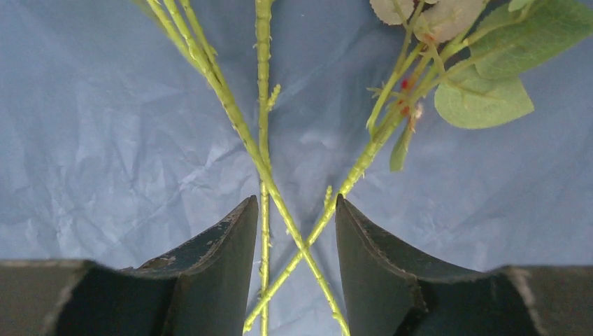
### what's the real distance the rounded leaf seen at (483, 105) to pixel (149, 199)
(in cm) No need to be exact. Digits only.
19

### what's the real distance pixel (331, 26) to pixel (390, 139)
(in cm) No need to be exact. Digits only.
7

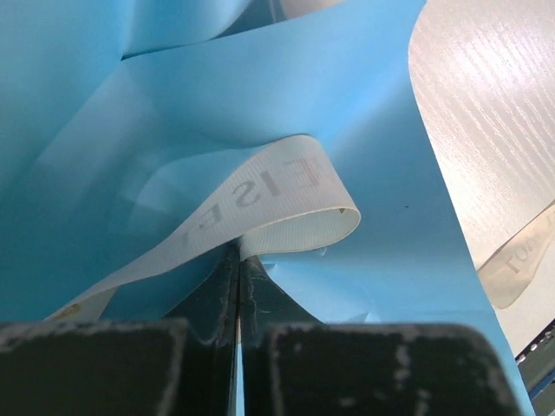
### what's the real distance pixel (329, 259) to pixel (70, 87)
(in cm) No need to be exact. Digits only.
13

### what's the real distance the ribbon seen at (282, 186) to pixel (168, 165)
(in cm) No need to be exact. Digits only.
4

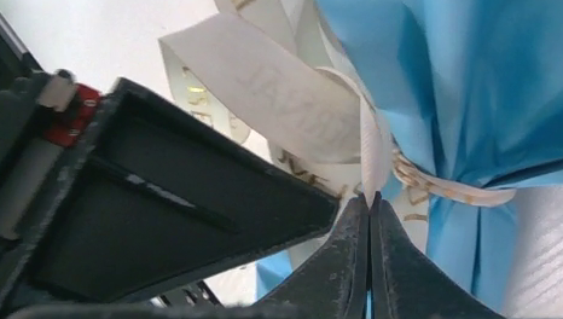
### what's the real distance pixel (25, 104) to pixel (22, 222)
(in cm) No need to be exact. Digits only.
3

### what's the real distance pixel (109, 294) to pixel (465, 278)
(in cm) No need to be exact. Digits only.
12

